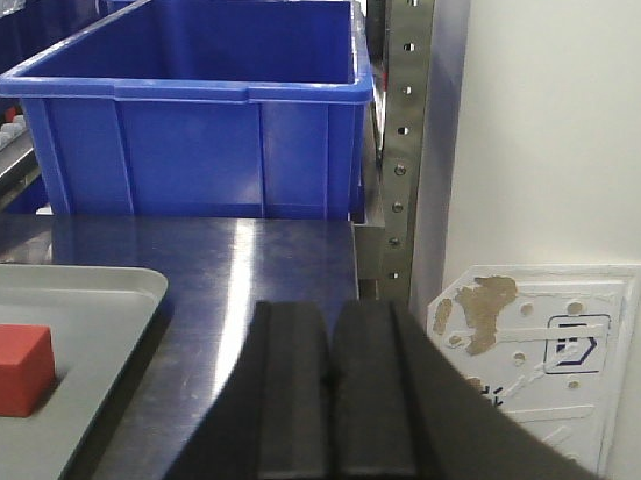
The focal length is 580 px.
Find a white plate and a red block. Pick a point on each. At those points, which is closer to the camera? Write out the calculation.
White plate: at (545, 356), depth ≈ 83.7 cm
Red block: at (4, 369), depth ≈ 29.2 cm
Comparison: 29.2 < 83.7
Closer to the camera: red block
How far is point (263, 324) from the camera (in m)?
0.102
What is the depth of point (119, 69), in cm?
77.1
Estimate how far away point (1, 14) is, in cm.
74.2
